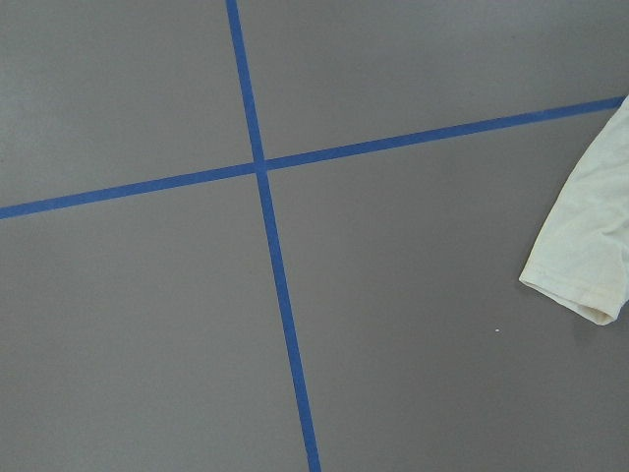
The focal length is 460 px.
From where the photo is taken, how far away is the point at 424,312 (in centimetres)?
41.1

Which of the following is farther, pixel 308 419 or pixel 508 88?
pixel 508 88

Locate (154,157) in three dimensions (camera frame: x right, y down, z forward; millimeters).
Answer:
(-146, -74, 416)

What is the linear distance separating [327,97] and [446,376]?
27.5 cm

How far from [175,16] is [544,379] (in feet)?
1.559

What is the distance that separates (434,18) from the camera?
43.6 cm

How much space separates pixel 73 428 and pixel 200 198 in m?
0.227

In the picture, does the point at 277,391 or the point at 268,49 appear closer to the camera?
the point at 277,391

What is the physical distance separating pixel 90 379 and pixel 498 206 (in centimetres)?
39.6

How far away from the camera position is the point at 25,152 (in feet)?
1.355

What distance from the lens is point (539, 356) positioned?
0.410m

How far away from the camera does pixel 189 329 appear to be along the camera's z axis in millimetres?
403

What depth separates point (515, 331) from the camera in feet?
1.351

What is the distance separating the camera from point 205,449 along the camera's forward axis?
15.55 inches

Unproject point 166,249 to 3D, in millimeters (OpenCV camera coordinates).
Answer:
(-133, 9, 409)

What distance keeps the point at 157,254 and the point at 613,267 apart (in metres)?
0.408

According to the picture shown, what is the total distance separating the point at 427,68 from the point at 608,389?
337 millimetres

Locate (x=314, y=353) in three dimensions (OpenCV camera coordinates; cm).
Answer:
(-0.1, 10.2, 40.5)

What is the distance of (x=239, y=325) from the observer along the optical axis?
0.405 m

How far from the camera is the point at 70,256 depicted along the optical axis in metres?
0.406
